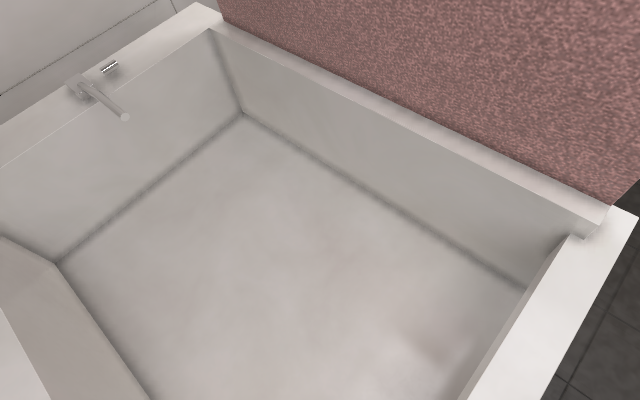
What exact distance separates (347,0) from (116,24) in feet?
3.897

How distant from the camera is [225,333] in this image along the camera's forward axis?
117.9cm

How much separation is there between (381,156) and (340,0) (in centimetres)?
46.5

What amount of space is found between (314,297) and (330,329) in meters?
0.116

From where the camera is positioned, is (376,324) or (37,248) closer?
(376,324)

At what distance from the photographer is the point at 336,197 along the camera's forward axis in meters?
1.406

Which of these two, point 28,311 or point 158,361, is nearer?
point 28,311

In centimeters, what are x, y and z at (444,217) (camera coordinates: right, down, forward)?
(39.7, 5.6, 116.4)

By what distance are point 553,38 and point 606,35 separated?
0.077m

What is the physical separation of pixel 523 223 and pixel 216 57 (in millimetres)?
1250

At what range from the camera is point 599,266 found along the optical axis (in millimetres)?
794

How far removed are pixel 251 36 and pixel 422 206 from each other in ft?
2.784

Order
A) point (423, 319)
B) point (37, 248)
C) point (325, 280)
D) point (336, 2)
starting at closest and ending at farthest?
point (336, 2) < point (423, 319) < point (325, 280) < point (37, 248)

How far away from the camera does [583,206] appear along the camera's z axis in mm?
799

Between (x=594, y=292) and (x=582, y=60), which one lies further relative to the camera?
(x=594, y=292)

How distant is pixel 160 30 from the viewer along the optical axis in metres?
1.405

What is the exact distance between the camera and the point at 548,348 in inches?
28.43

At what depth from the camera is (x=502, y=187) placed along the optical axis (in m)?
0.891

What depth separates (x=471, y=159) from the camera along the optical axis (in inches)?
35.52

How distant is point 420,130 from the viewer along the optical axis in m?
0.973

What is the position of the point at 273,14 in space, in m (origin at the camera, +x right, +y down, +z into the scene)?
(-0.146, -0.581, 1.142)

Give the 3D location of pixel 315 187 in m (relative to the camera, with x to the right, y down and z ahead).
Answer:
(-0.018, -0.049, 1.444)

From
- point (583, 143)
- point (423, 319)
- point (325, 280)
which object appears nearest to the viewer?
point (583, 143)
